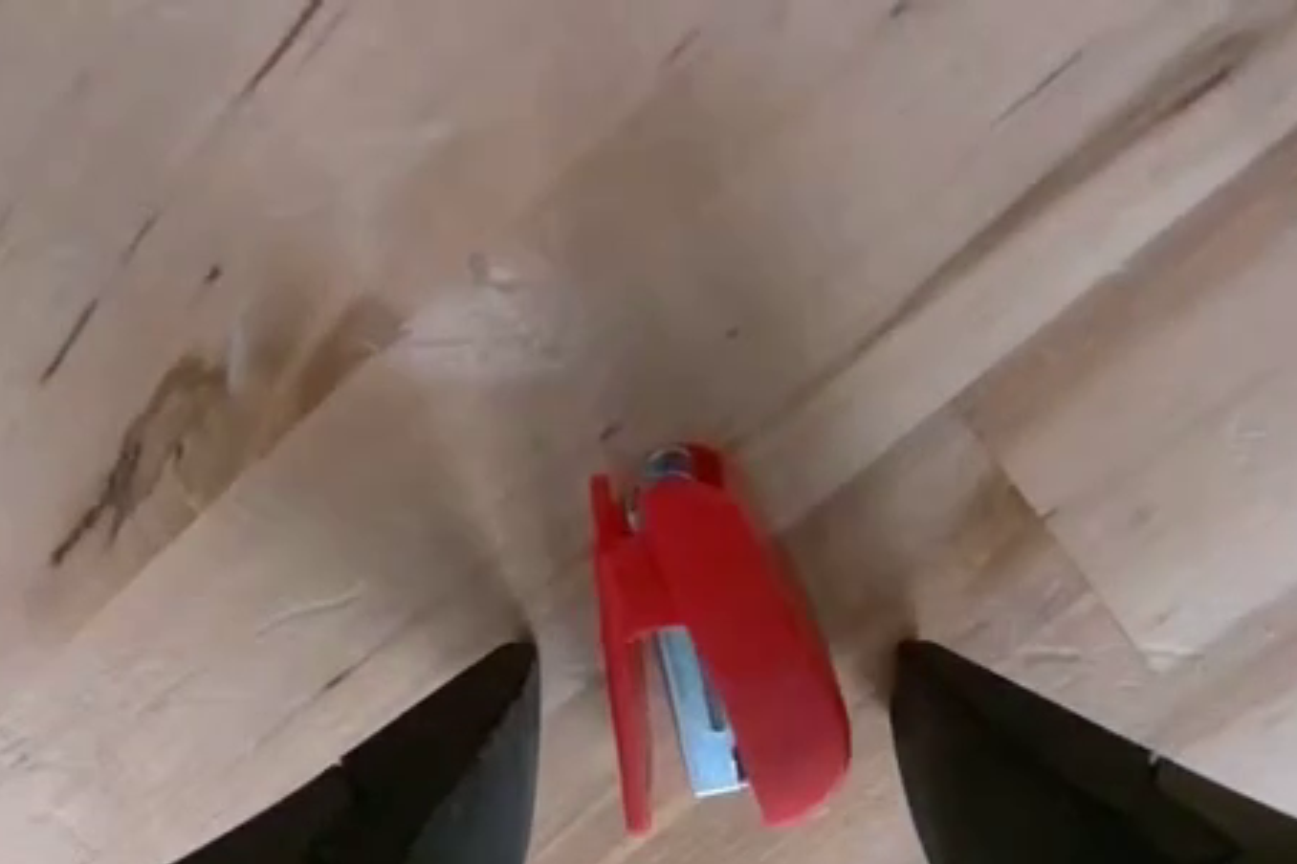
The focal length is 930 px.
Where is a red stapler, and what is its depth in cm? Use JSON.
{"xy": [724, 730], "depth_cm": 10.2}
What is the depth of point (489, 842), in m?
0.083
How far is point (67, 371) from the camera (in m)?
0.099
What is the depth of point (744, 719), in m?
0.099
